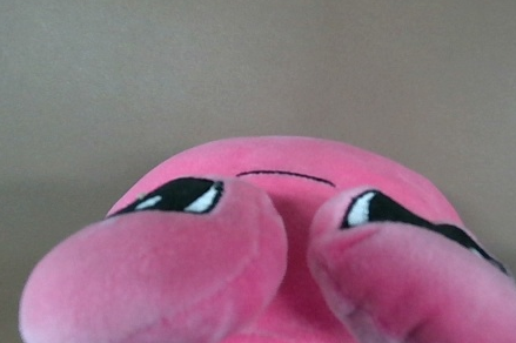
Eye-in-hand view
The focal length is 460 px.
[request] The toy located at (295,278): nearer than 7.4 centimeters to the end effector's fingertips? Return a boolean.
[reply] true
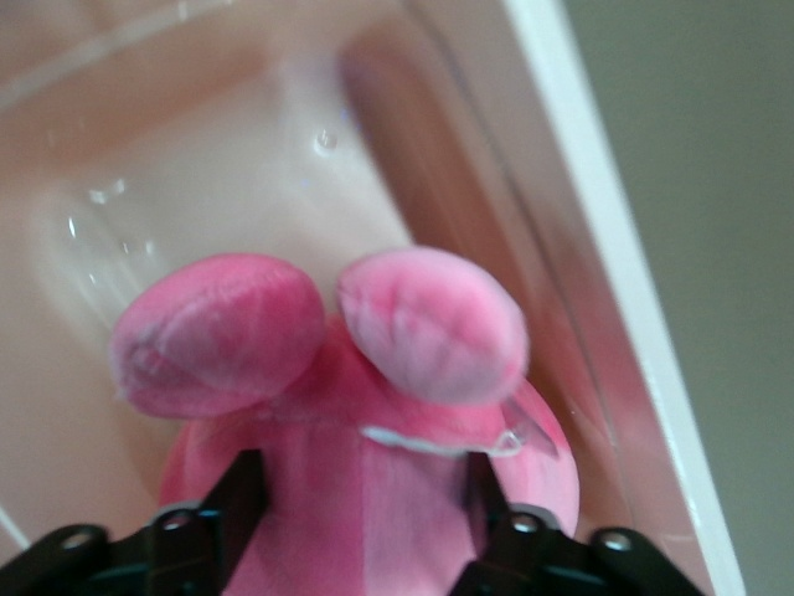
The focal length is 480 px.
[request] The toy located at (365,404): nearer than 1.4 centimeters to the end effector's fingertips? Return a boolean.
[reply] false
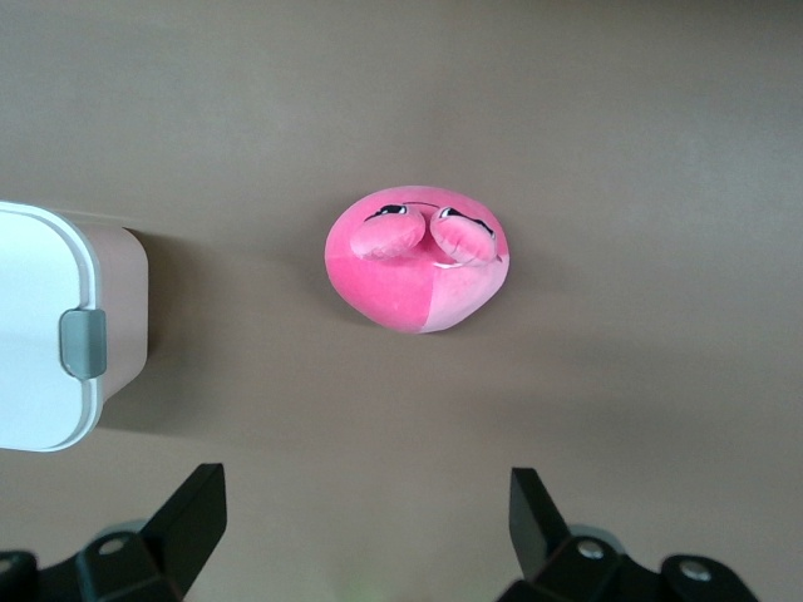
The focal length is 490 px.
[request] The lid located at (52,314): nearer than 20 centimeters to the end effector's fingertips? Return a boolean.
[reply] false
